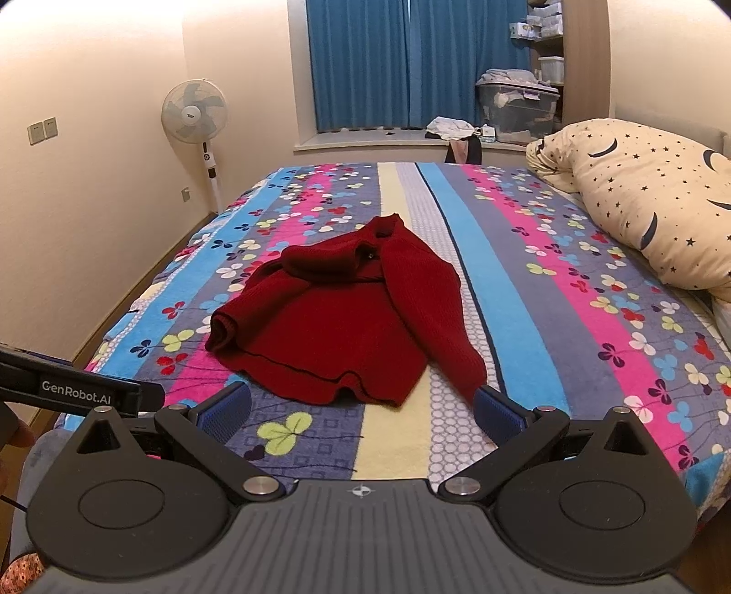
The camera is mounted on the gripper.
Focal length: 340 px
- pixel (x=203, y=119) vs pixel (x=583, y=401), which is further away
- Pixel (x=203, y=119)
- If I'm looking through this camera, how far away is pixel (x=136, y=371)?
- 51.7 cm
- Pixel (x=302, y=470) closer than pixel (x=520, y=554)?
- No
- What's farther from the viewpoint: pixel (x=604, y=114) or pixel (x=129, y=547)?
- Pixel (x=604, y=114)
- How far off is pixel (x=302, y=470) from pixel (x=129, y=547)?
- 39.3 cm
